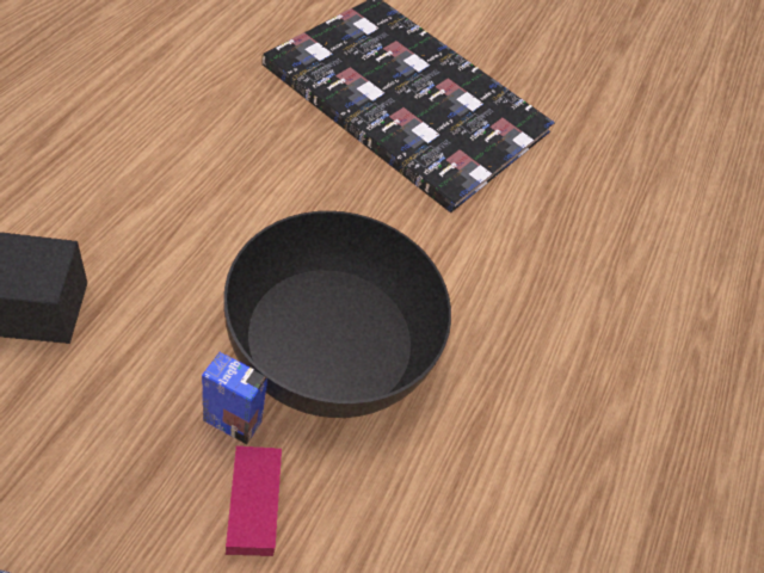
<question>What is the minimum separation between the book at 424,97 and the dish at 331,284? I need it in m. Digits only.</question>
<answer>0.089</answer>
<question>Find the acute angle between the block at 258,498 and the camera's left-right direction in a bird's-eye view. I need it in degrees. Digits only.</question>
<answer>89</answer>
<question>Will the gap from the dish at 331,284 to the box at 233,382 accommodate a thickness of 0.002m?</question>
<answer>yes</answer>
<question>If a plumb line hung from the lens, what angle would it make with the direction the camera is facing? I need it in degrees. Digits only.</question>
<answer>36</answer>
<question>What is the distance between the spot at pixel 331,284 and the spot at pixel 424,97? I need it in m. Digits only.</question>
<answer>0.217</answer>
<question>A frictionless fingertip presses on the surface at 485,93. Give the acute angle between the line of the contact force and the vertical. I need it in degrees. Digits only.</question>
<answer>0</answer>
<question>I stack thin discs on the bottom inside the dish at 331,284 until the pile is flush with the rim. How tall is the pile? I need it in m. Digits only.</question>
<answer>0.047</answer>
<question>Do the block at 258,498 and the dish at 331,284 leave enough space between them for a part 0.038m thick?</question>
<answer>no</answer>
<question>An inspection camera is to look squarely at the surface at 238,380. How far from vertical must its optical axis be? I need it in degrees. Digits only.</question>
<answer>0</answer>
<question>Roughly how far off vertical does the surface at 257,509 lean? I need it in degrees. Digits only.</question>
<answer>90</answer>
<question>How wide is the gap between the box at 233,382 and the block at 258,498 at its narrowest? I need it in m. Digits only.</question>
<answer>0.007</answer>
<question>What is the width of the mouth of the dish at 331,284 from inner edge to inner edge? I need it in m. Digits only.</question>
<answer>0.140</answer>
